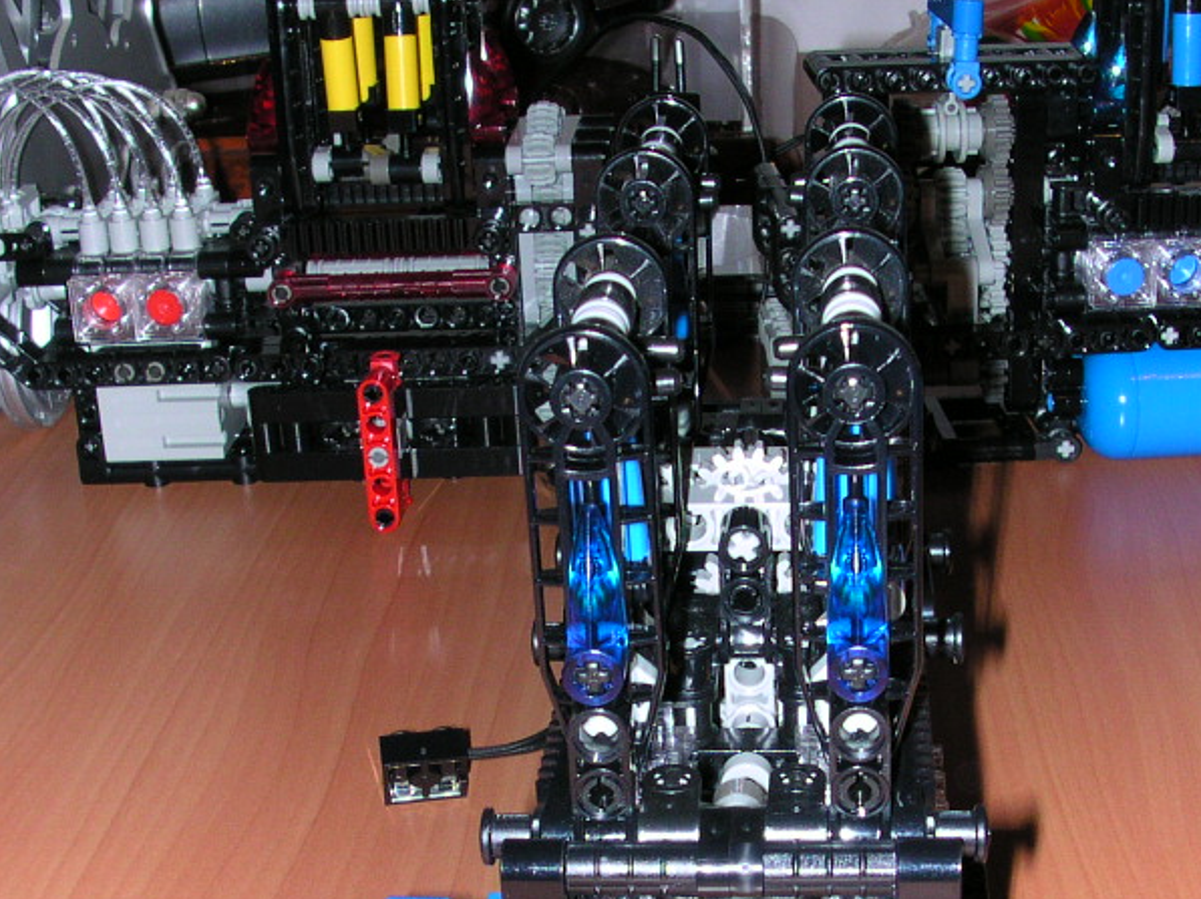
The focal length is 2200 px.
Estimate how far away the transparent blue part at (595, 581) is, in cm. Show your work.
Opposite edges: (597, 491), (592, 707)
Real span ~ 2.7 cm
Span in pixels = sqrt((597 - 592)**2 + (707 - 491)**2) = 216 px
Depth = focal length * real span / span in pixels = 2200 * 2.7 / 216 = 27.5 cm
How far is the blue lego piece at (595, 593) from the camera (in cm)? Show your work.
Opposite edges: (597, 489), (591, 707)
Real span ~ 2.7 cm
Span in pixels = sqrt((597 - 591)**2 + (707 - 489)**2) = 218 px
Depth = focal length * real span / span in pixels = 2200 * 2.7 / 218 = 27.2 cm
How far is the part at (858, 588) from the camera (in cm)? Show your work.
Opposite edges: (863, 476), (863, 703)
Real span ~ 2.8 cm
Span in pixels = 703 - 476 = 227 px
Depth = focal length * real span / span in pixels = 2200 * 2.8 / 227 = 27.1 cm
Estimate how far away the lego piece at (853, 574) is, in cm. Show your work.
Opposite edges: (858, 472), (856, 703)
Real span ~ 2.8 cm
Span in pixels = sqrt((858 - 856)**2 + (703 - 472)**2) = 231 px
Depth = focal length * real span / span in pixels = 2200 * 2.8 / 231 = 26.7 cm
